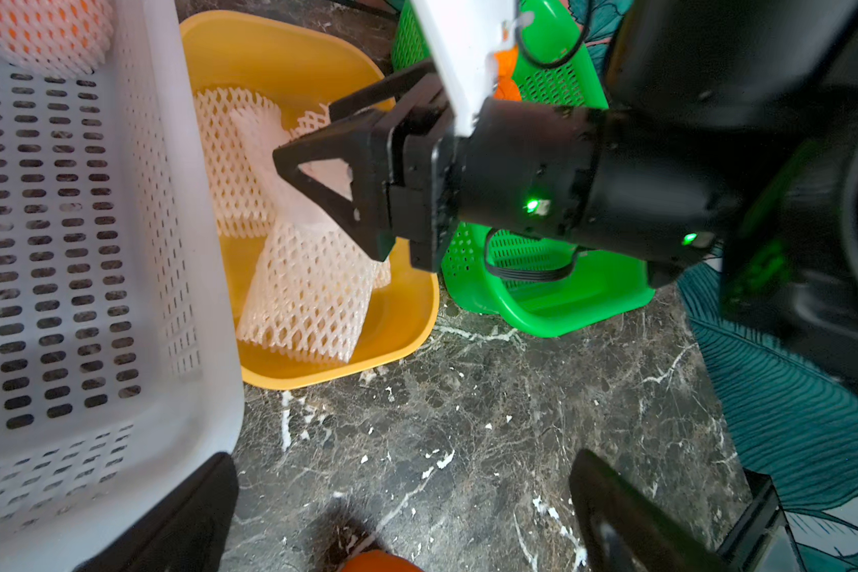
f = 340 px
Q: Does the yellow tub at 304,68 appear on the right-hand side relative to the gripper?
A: no
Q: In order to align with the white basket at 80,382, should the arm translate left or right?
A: I'm going with left.
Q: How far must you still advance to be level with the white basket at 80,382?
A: 0.09 metres.
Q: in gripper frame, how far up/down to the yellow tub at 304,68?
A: You'd move 0.10 metres up.
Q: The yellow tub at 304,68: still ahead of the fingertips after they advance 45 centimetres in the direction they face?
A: no
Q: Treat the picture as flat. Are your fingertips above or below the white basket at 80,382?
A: The fingertips appear below the white basket at 80,382 in the picture.
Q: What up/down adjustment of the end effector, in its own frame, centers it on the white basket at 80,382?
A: Move 0.06 metres down.
